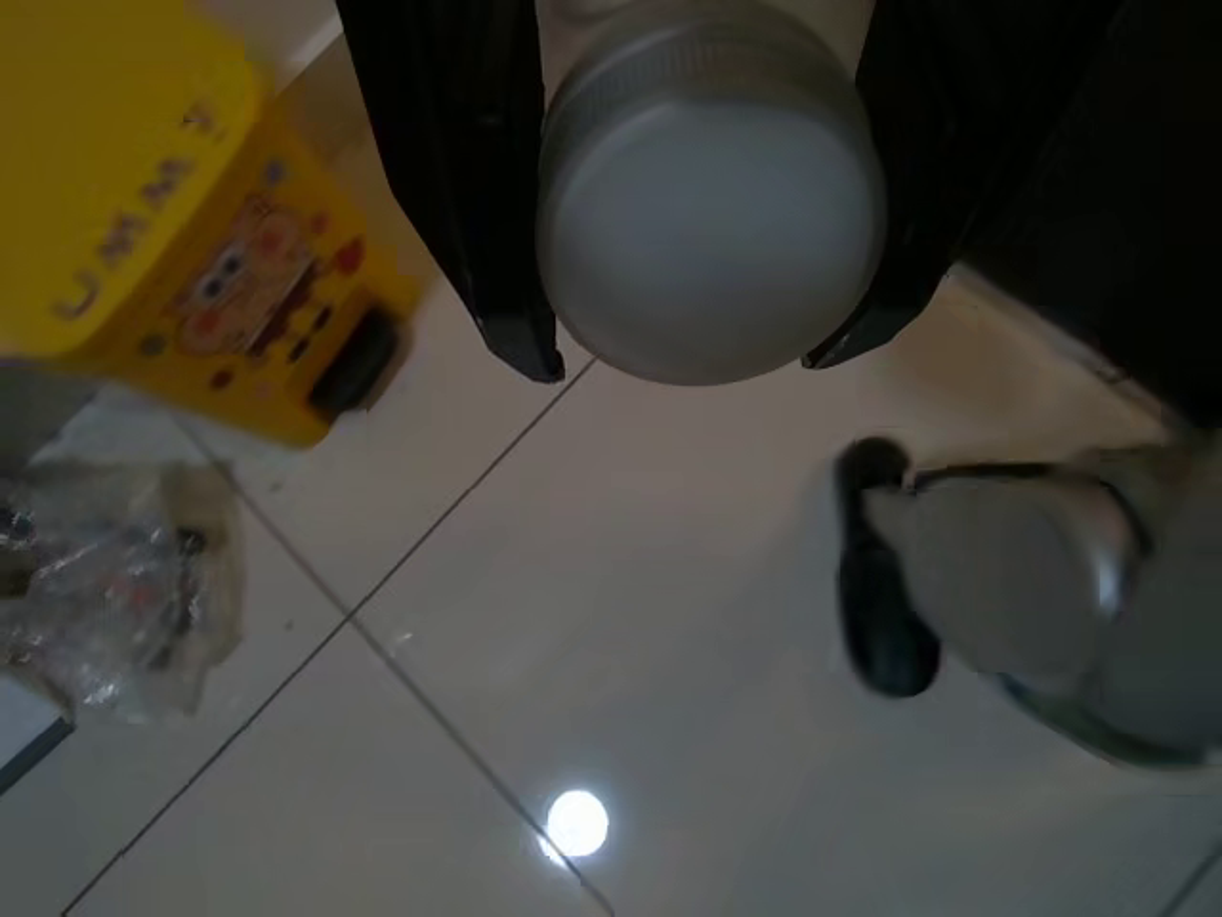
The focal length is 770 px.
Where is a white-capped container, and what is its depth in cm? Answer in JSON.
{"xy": [709, 191], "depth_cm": 7.2}
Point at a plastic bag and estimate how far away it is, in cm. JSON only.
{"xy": [113, 593], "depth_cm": 63.4}
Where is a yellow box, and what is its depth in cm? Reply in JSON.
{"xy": [153, 211], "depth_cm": 44.6}
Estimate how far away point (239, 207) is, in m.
0.469
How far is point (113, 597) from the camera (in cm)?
63.3
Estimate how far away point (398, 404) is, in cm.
67.1
